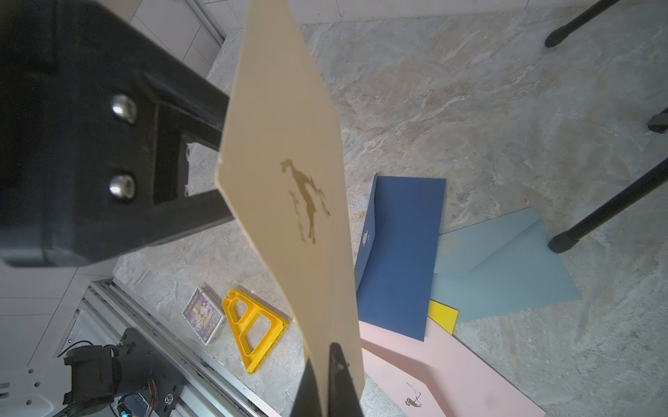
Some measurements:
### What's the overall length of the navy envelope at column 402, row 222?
22.2 cm

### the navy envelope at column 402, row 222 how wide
11.3 cm

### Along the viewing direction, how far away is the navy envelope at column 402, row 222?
36.9 cm

